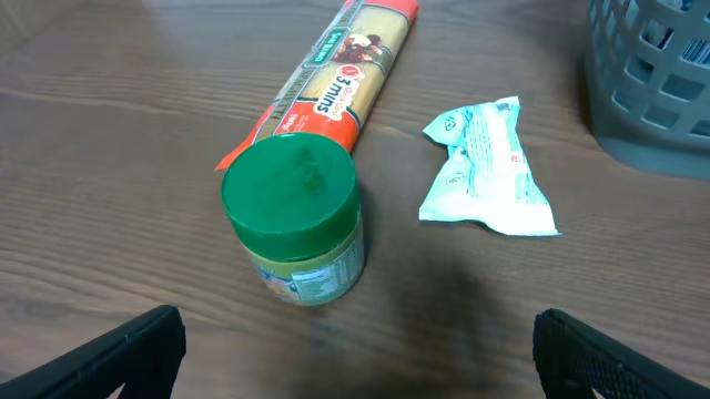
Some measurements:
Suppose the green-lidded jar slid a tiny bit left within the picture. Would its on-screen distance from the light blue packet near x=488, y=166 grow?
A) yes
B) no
A
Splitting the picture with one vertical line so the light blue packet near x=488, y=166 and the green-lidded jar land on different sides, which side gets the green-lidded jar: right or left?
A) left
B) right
A
